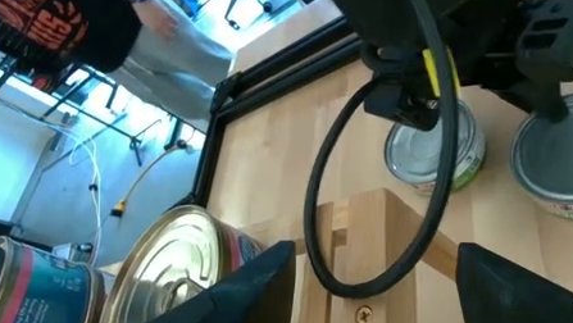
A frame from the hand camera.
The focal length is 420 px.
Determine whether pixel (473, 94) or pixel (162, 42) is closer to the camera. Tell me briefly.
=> Pixel (473, 94), by the look of it.
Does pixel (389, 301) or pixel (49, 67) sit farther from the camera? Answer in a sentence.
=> Pixel (49, 67) lies farther out.
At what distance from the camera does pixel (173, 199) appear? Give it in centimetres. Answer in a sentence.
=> It's about 246.7 cm away.
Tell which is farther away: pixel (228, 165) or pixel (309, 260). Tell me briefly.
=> Probably pixel (228, 165).
